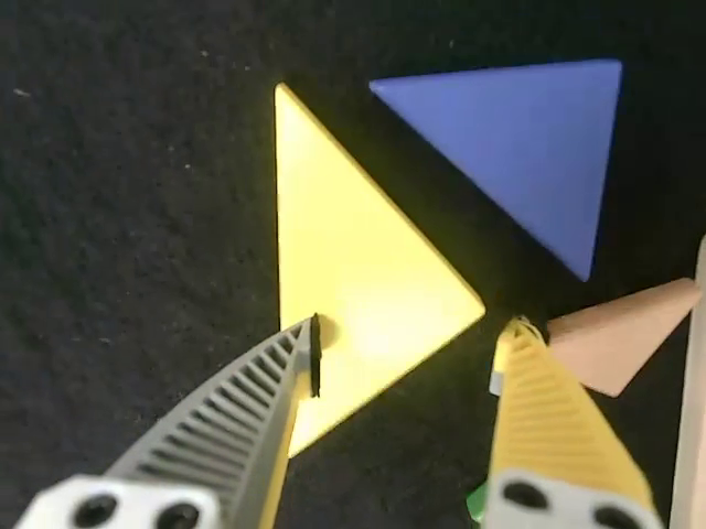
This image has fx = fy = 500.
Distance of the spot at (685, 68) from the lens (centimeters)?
10.1 centimetres

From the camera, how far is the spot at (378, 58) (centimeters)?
10.0 centimetres

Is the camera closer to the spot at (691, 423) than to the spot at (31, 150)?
no

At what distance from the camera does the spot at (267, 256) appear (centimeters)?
11.7 centimetres

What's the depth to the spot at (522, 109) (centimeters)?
9.8 centimetres

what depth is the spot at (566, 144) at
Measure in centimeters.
10.0 centimetres

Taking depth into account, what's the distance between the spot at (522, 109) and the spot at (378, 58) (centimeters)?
3.0 centimetres

